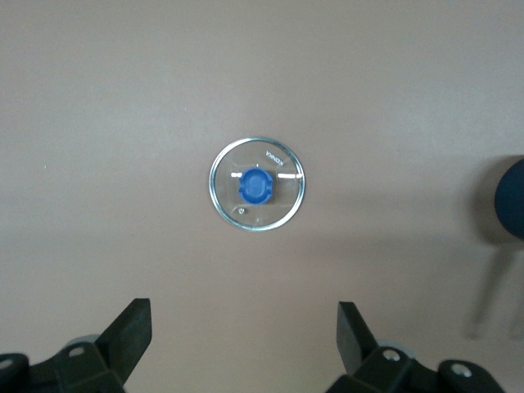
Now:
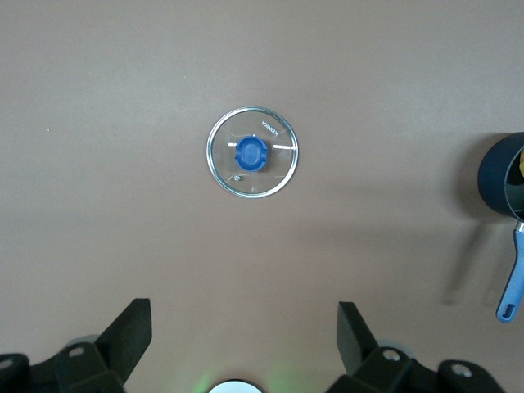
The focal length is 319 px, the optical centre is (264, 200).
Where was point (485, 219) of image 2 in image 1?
[505, 245]
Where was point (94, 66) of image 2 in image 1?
[92, 101]
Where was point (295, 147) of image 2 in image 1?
[300, 175]
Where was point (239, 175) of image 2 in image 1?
[243, 207]
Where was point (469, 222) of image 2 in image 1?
[489, 248]
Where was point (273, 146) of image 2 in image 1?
[278, 175]
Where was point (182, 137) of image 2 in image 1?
[183, 170]
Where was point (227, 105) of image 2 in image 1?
[229, 135]
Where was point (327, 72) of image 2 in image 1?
[331, 99]
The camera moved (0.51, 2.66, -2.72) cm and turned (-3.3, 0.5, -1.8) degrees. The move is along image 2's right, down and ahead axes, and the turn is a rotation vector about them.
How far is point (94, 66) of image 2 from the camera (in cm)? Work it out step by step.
Same point in image 1: (92, 101)
Lens distortion: small
Without the rotation = (92, 101) rotated by (3.3, -0.5, 1.8) degrees = (88, 74)
Shift in y = 74 − 66 = 8 px, too small to triangulate
Depth by eye ≈ 58.6 cm
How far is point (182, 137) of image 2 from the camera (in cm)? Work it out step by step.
Same point in image 1: (183, 170)
Lens distortion: small
Without the rotation = (183, 170) rotated by (3.3, -0.5, 1.8) degrees = (181, 149)
Shift in y = 149 − 137 = 12 px
Pixels from centre = 149 − 200 = -51 px
Depth = (focal length × move down − pixels from centre × move ahead) ÷ shift = (319 × 2.66 − (-51) × (-2.72)) ÷ 12 = (848.54 − 138.72) ÷ 12 = 709.82 ÷ 12 = 59.2 cm
